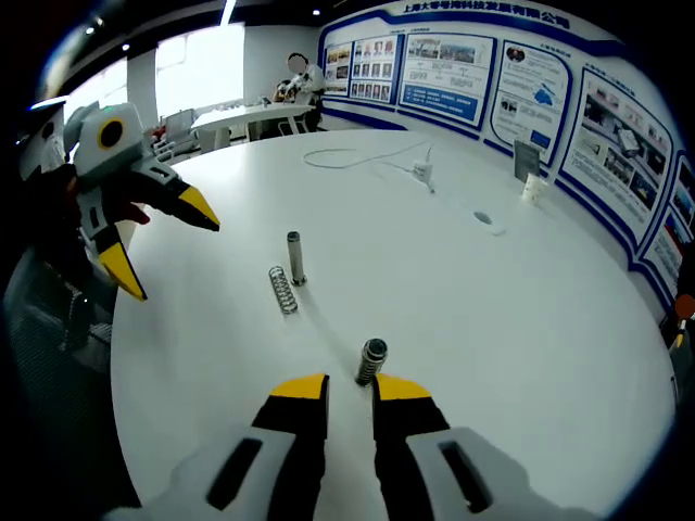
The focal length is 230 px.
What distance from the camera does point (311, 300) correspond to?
0.213 meters

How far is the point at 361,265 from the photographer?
254 millimetres

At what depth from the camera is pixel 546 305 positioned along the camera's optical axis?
0.229m

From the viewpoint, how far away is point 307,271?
0.787 ft

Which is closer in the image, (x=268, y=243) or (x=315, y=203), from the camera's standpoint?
(x=268, y=243)

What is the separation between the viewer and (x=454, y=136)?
6.301ft

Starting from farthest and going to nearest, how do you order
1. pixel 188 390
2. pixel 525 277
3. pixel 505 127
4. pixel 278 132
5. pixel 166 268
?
pixel 278 132 → pixel 505 127 → pixel 525 277 → pixel 166 268 → pixel 188 390

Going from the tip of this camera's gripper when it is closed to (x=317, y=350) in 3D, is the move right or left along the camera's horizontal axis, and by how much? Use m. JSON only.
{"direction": "left", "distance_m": 0.032}

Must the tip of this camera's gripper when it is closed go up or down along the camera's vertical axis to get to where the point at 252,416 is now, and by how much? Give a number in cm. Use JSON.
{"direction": "down", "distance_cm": 4.7}

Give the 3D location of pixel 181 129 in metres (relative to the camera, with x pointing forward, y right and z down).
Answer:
(2.041, -2.328, -1.888)

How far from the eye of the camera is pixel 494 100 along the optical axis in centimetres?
133.6

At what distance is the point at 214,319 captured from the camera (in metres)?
0.184

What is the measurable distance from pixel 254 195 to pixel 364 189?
195 mm

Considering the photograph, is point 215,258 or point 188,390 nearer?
point 188,390

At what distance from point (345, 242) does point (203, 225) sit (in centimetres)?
16.8

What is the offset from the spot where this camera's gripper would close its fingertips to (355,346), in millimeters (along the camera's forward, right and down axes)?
(57, -1, 4)

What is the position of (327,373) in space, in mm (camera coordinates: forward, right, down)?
(164, -19, 83)

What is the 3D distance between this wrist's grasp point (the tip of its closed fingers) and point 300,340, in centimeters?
7.4

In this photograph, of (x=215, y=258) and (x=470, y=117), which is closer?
(x=215, y=258)

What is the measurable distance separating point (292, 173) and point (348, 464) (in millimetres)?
474

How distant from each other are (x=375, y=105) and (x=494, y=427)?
3524 millimetres

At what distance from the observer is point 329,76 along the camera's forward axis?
10.421 ft

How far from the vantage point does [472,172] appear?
60.0 centimetres

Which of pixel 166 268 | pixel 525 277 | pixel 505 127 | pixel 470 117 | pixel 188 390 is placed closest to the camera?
pixel 188 390

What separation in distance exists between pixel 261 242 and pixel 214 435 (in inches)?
8.72

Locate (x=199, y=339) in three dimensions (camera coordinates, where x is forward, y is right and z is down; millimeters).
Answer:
(167, -139, 65)

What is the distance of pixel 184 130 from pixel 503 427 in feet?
12.125
